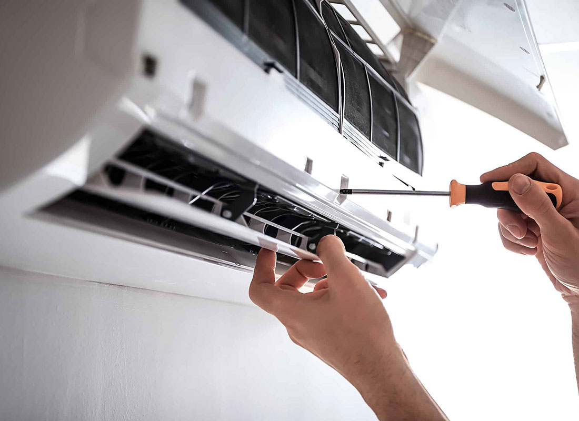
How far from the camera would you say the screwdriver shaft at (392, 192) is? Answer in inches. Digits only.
27.7
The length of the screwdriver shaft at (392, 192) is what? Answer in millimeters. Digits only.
100
